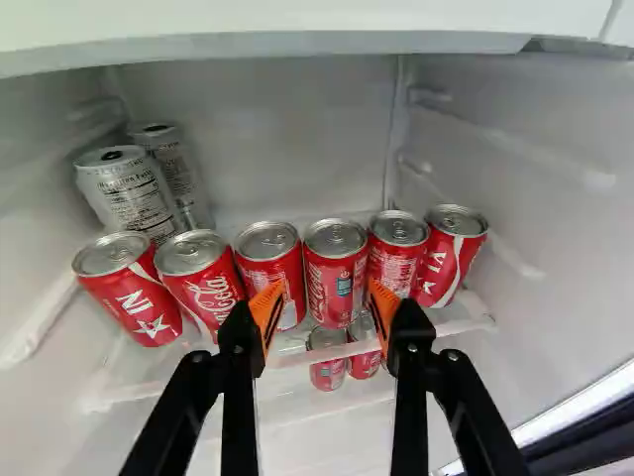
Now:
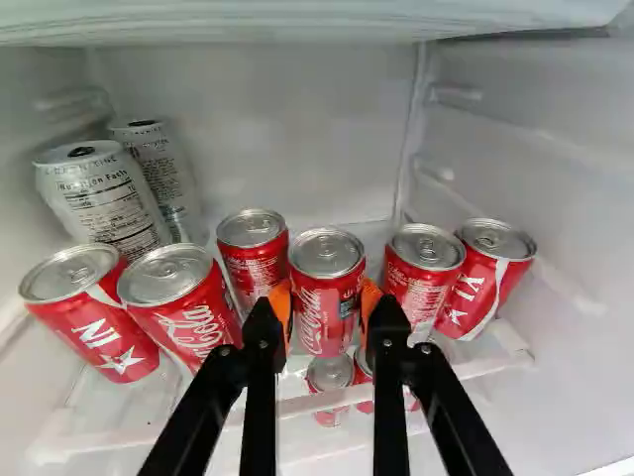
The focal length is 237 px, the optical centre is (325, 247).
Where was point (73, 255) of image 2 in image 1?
[113, 240]
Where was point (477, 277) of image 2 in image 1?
[441, 252]
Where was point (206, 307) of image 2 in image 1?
[223, 278]
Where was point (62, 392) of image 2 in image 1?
[101, 356]
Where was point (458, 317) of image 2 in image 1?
[429, 288]
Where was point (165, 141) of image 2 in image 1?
[177, 143]
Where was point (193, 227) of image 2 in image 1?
[200, 218]
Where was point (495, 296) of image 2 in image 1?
[457, 267]
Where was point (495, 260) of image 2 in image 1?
[453, 237]
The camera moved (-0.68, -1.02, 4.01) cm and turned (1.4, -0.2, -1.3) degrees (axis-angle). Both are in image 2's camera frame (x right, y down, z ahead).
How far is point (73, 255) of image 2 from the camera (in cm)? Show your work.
Same point in image 1: (113, 240)
Lens distortion: too large to triangulate
Depth ≈ 15.8 cm
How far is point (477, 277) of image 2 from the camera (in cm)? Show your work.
Same point in image 1: (441, 252)
Lens distortion: small
Without the rotation = (441, 252) rotated by (-1.4, 0.2, 1.3) degrees = (442, 260)
Parallax in x = 442 - 477 = -35 px
Pixels from centre = 442 - 325 = 117 px
Depth = (focal length * move right - pixels from centre * move ahead) / parallax = (237 * (-0.68) - 117 * 4.01) / (-35) = (-161.16 - 469.17) / (-35) = -630.33 / (-35) = 18.0 cm
